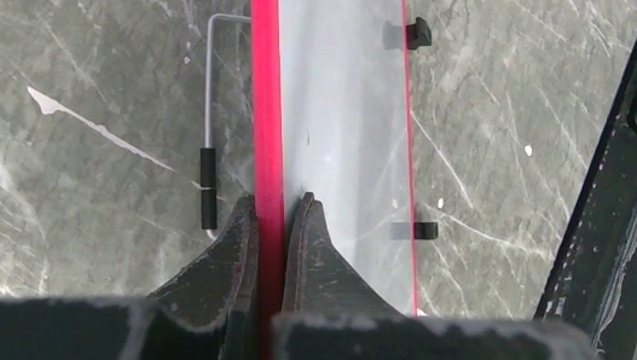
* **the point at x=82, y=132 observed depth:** 0.32 m
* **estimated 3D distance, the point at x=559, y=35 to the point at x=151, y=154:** 0.39 m
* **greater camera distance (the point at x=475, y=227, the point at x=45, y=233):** the point at x=475, y=227
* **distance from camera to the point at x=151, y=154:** 0.34 m
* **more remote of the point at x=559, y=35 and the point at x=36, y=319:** the point at x=559, y=35
